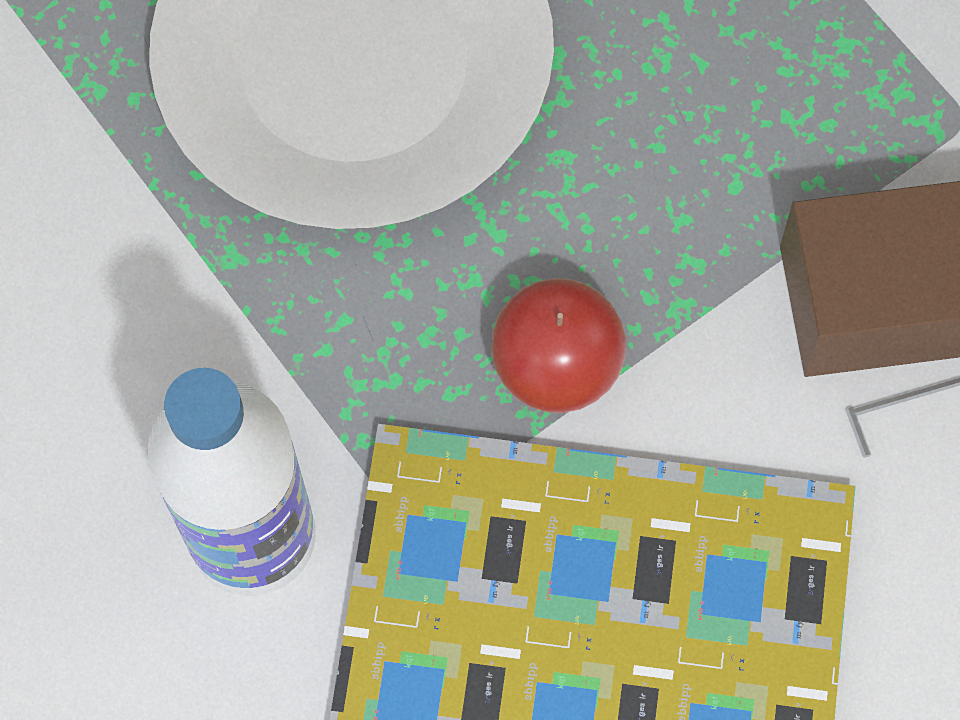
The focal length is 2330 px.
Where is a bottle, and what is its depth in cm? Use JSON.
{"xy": [232, 483], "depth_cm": 94.4}
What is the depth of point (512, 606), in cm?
106.4
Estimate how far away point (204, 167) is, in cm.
113.2
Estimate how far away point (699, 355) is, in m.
1.119
